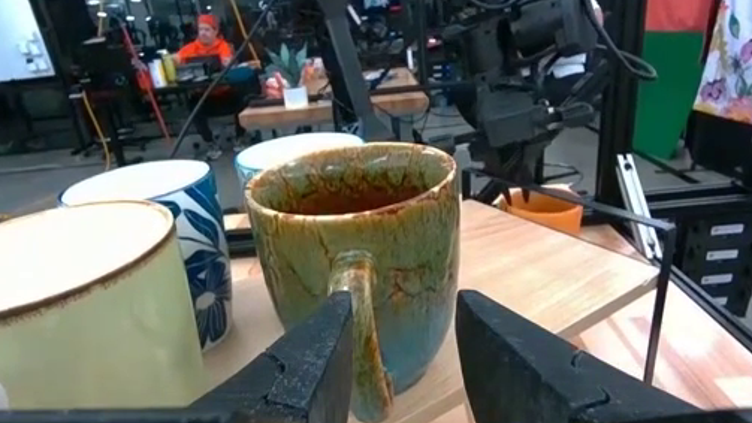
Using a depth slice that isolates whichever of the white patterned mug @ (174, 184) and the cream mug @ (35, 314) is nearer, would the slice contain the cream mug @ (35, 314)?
Yes.
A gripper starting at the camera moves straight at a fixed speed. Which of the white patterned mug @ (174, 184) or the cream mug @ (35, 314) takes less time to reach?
The cream mug.
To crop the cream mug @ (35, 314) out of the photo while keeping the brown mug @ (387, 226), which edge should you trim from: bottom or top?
Bottom.
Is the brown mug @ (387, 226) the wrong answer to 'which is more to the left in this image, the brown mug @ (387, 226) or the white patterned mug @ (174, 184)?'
Yes.
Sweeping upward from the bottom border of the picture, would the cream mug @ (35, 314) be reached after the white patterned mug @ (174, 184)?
No.
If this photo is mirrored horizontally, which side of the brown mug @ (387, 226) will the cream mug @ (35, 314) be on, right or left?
Right.
